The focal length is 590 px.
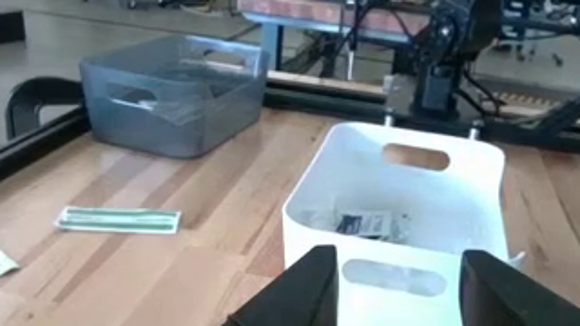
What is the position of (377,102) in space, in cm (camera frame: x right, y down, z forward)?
(12.1, -8.3, 79.8)

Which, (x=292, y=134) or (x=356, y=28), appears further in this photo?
(x=356, y=28)

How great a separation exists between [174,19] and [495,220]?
423.7cm

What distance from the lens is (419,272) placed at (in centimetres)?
31.6

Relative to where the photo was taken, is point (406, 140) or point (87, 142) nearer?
point (406, 140)

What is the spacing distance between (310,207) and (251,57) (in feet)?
1.100

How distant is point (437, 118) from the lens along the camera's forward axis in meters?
0.714

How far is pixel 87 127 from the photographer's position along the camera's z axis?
0.649 meters

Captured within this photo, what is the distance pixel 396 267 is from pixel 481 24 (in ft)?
1.469

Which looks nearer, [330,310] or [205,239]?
[330,310]

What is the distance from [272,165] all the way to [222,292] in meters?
0.223

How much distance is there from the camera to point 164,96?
57.6 centimetres

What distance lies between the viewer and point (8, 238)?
449 millimetres

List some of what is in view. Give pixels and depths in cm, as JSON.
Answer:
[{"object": "tray", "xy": [399, 216], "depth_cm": 49.6}]

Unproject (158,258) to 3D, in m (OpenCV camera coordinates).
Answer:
(-0.093, 0.069, 0.435)

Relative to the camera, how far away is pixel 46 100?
2.175 ft

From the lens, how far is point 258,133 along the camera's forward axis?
2.252ft

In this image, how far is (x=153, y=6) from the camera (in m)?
4.718
